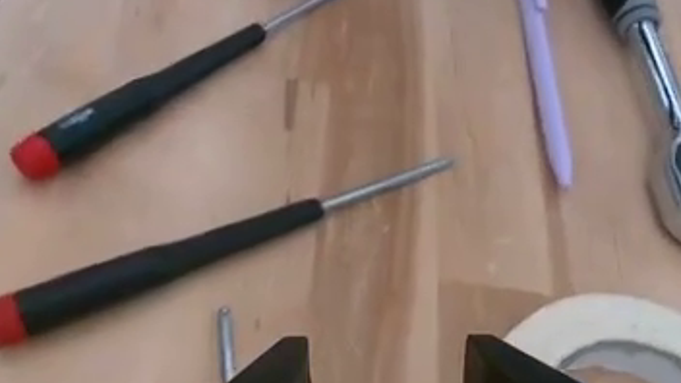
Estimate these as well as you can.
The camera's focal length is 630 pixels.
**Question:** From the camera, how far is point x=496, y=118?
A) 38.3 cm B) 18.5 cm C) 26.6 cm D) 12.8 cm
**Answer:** C)

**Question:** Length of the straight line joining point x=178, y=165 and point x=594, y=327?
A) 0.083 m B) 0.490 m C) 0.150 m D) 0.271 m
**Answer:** C)

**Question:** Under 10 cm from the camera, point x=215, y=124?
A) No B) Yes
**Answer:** A)

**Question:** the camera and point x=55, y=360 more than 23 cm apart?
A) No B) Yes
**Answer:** A)

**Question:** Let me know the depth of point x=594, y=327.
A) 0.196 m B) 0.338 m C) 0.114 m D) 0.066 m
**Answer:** A)

